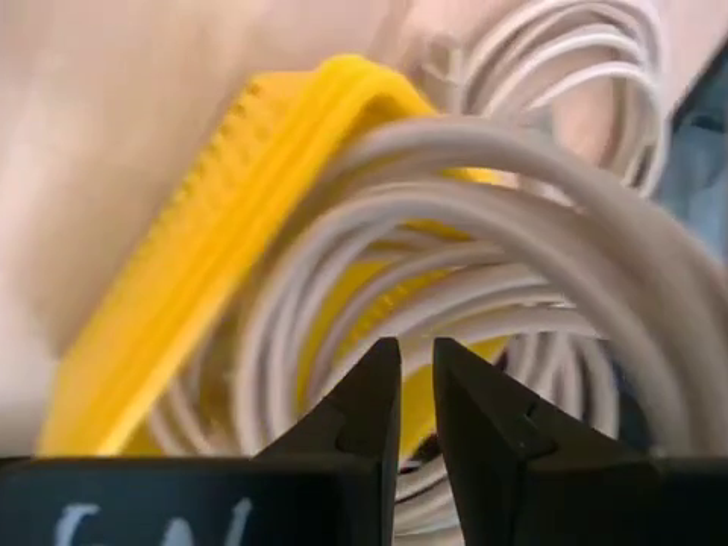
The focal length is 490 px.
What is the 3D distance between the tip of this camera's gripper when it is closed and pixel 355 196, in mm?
45

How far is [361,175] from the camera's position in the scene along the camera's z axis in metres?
0.122

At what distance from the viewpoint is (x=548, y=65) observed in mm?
211

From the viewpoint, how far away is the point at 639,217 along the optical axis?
112 mm

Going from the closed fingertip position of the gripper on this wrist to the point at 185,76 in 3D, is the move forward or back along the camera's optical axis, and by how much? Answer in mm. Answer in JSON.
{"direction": "forward", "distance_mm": 36}

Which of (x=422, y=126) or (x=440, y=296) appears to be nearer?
(x=422, y=126)

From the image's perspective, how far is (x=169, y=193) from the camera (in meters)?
0.161

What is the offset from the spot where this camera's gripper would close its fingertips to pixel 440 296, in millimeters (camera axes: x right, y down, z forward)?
(11, -13, 40)

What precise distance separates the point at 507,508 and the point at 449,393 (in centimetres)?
2.7

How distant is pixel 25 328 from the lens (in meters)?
0.160

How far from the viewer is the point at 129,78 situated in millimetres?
138

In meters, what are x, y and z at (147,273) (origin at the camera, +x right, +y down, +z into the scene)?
(-0.062, 0.000, 0.141)

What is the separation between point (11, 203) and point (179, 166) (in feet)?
0.154

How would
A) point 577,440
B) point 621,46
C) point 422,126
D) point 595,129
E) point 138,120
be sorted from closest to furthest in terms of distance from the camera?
point 577,440 → point 422,126 → point 138,120 → point 621,46 → point 595,129

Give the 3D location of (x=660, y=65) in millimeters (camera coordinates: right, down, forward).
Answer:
(152, -106, 248)

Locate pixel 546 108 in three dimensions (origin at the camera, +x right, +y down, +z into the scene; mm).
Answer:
(84, -75, 223)

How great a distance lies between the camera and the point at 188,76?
0.145 metres

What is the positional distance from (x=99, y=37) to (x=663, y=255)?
0.495ft

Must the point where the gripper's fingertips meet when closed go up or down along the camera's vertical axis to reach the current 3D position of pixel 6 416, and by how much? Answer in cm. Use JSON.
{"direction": "down", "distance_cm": 3.0}

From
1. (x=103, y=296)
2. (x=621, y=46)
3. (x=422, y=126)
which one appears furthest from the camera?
(x=621, y=46)

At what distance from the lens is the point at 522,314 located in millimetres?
148

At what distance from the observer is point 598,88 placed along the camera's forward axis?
0.237 metres

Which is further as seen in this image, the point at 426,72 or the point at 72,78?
the point at 426,72

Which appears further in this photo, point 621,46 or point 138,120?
point 621,46

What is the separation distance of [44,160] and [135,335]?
6.0 cm

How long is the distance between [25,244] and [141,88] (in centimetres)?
5.8

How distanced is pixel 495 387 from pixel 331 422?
1.12 inches
